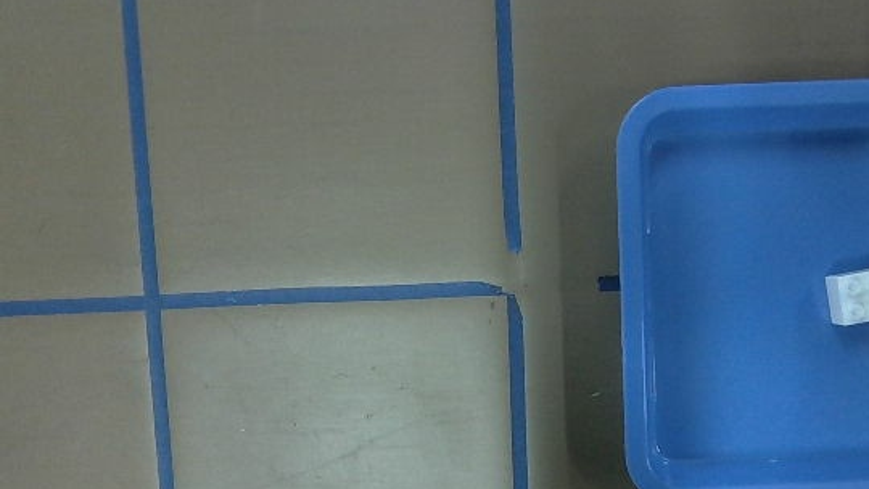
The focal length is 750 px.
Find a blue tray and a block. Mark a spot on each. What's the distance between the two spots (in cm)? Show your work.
Blue tray: pixel (760, 190), depth ≈ 49.1 cm
Block: pixel (860, 295), depth ≈ 47.5 cm
Offset in the image plane ≈ 9.1 cm
Depth offset = 49.1 - 47.5 = 1.6 cm
Distance = √(offset in the image plane² + depth offset²) = √(9.1² + 1.6²) = 9.2 cm
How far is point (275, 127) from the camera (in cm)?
48.9
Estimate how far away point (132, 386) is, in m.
0.502
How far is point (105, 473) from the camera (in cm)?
50.6
